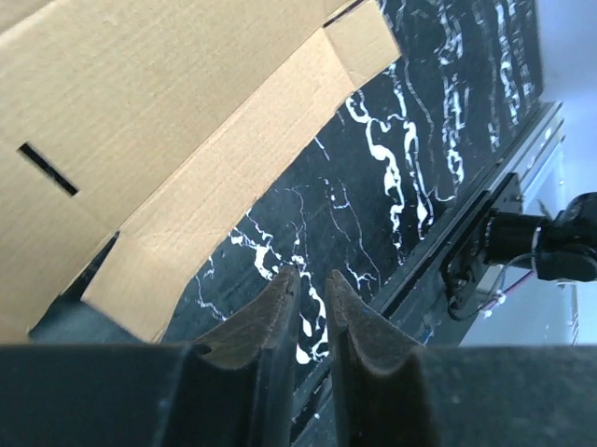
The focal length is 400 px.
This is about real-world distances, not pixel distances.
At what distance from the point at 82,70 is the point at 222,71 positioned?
0.071 meters

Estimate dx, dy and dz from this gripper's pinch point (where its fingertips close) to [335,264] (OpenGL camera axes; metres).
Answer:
(0.024, -0.012, -0.156)

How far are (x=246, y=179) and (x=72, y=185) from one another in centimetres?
9.3

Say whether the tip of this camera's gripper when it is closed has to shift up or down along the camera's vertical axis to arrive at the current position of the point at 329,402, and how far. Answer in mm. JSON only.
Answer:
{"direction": "down", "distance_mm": 127}

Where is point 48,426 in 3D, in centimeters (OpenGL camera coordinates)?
(-1.9, -1.5, -3.0)

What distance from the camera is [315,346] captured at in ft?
0.987

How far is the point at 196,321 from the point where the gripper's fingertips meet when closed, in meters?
0.110

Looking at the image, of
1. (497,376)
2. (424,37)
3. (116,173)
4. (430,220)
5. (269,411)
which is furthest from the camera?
(430,220)

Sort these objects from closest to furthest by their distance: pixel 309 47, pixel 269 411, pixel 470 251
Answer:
1. pixel 269 411
2. pixel 309 47
3. pixel 470 251

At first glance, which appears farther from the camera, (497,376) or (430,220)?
(430,220)

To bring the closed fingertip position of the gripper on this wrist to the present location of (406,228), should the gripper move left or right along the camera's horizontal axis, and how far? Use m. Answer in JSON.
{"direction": "right", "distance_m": 0.094}

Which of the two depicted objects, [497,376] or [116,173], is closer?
[497,376]

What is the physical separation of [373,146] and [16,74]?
0.232 m

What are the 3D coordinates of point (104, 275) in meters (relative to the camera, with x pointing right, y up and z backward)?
(-0.091, -0.024, -0.193)

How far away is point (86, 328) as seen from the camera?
0.633 feet

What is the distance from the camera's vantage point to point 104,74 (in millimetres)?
184

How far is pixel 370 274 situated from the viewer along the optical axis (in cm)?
33.6

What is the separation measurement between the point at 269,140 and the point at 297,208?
0.164 ft

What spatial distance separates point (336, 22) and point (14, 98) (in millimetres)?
189

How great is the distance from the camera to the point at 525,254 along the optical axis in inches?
16.65

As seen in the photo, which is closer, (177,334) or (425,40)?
(177,334)

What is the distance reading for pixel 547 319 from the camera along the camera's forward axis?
27.66 inches

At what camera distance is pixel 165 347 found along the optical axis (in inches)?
1.35

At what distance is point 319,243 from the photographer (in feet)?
0.955

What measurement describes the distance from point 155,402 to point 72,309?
7.24 inches

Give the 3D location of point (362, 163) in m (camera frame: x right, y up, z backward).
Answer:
(0.050, 0.047, -0.312)

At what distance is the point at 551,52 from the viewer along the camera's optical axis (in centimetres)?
55.6
